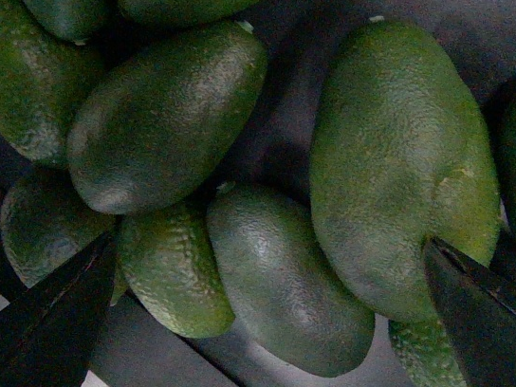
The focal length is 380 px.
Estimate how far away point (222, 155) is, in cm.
13.6
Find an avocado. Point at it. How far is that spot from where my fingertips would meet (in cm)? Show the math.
Where the fingertips would meet: at (269, 248), depth ≈ 10.0 cm
Avocado: at (404, 174), depth ≈ 9.6 cm
Forward = object depth - fingertip depth = 9.6 - 10.0 = -0.4 cm
Right of the fingertips ≈ 3.4 cm
Down from the fingertips ≈ -2.0 cm
Distance = sqrt(forward^2 + right^2 + down^2) = sqrt((-0.4)^2 + 3.4^2 + (-2.0)^2) = 4.0 cm
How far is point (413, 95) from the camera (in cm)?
9.4
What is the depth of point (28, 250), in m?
0.172
